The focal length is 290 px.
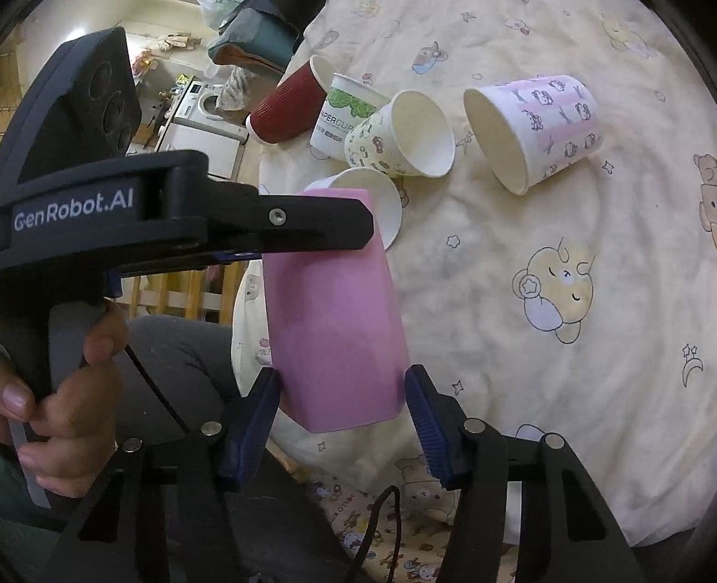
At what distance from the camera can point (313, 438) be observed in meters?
0.222

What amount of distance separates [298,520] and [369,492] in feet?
0.405

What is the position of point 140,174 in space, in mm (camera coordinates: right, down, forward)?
(-41, -23, 39)

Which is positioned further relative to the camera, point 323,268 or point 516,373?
point 516,373

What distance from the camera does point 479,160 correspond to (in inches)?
6.93

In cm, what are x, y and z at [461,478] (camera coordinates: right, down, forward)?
(2.8, 4.9, 6.1)

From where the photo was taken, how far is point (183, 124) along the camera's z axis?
6.398ft

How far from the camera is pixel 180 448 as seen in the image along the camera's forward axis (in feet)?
0.207

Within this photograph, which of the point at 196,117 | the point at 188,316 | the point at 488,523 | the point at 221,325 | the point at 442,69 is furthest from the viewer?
the point at 196,117

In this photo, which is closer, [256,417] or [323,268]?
[256,417]

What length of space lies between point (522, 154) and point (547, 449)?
0.123m

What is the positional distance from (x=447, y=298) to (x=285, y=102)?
28.1 cm

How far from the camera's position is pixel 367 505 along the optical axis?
0.272 m

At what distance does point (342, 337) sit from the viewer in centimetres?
10.6

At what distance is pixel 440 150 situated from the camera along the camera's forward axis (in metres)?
0.193

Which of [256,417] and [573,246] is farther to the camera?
[573,246]

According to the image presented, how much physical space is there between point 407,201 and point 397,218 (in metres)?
0.019

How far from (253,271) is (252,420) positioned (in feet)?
0.979

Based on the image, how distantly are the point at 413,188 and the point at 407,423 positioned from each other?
0.589 feet

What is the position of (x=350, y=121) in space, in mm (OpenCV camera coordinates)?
(-6, -159, 233)

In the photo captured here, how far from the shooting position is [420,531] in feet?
0.666

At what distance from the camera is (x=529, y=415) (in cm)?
12.5

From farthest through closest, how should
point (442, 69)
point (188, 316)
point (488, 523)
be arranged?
1. point (188, 316)
2. point (442, 69)
3. point (488, 523)
